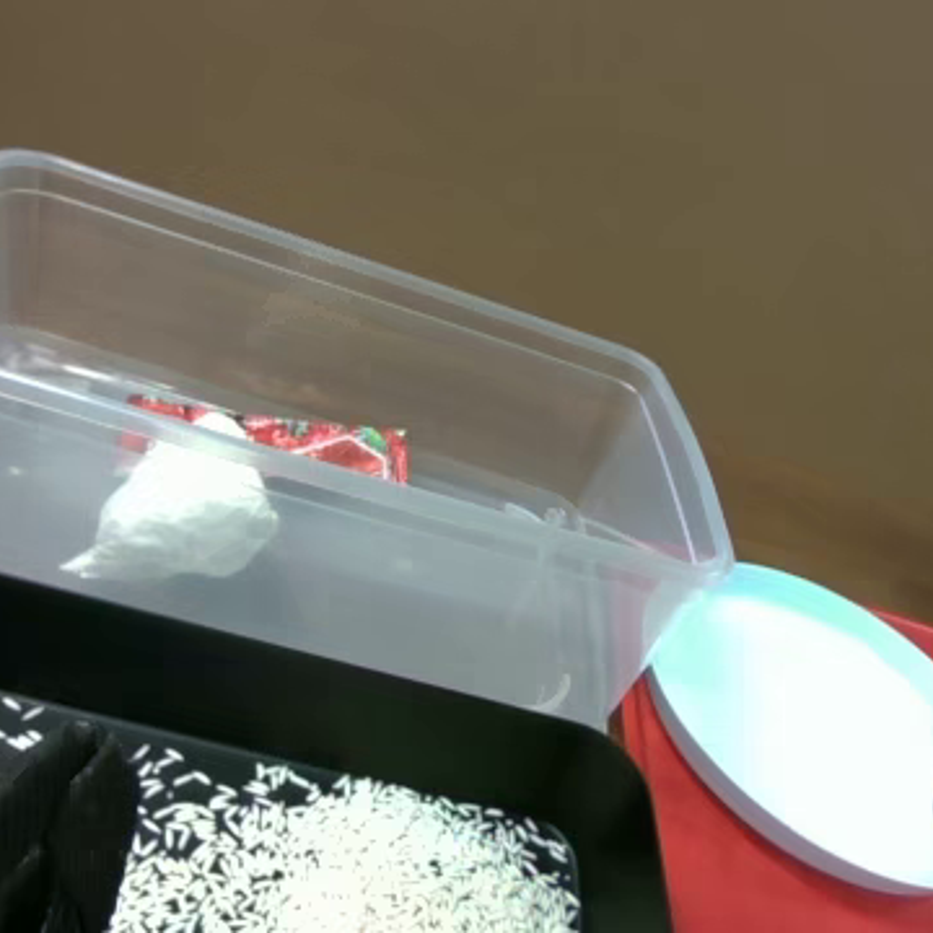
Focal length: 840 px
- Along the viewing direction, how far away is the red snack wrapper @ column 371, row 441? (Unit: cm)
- 42.4 cm
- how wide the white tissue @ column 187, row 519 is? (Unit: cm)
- 5.3 cm
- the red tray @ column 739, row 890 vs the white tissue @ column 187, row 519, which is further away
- the red tray
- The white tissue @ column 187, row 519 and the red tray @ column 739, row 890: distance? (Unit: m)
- 0.229 m
